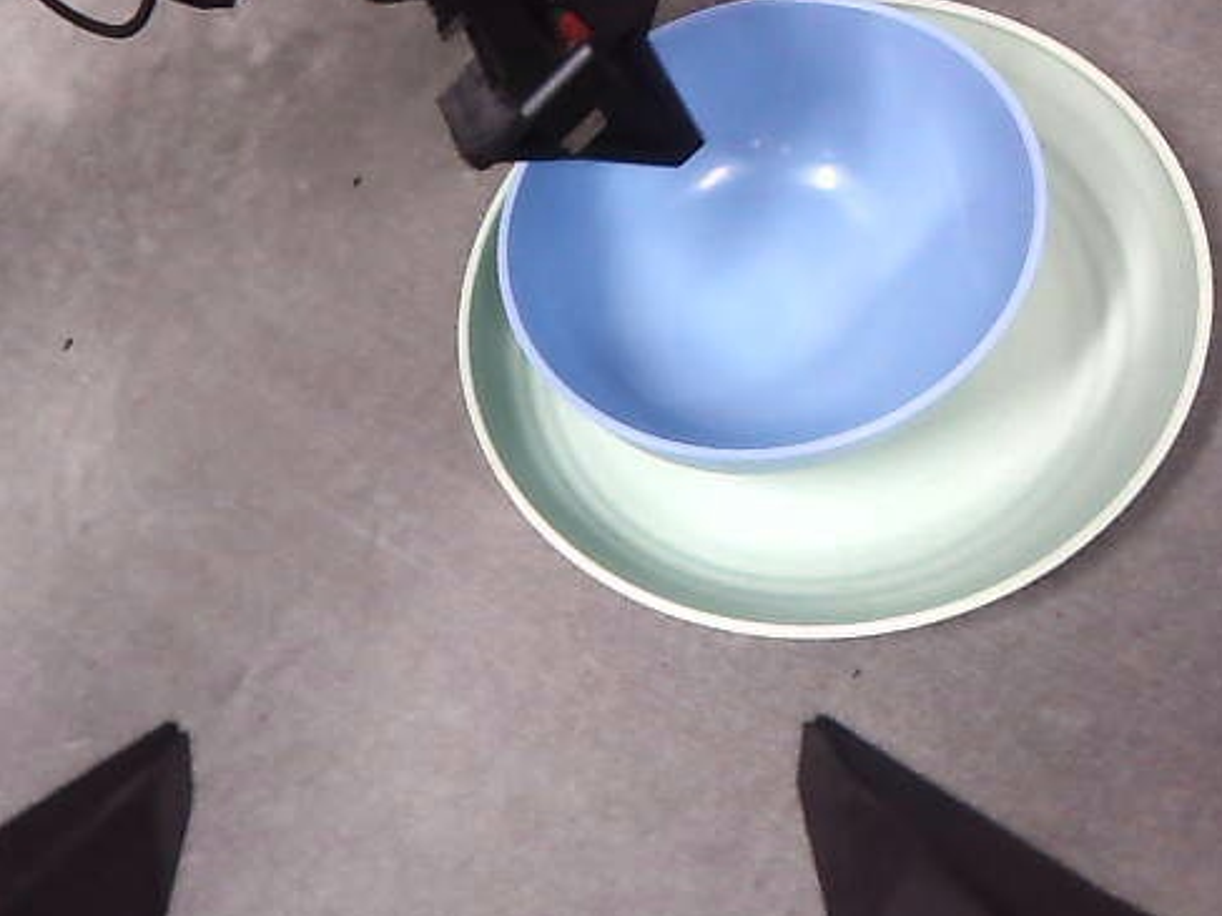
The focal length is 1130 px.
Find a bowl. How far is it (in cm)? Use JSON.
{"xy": [774, 239], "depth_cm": 35.4}
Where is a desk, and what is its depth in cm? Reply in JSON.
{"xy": [174, 392], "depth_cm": 39.6}
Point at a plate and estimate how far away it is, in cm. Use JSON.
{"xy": [879, 528], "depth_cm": 31.2}
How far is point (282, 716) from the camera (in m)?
0.343
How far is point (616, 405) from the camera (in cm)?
32.0
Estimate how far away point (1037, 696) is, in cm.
28.7
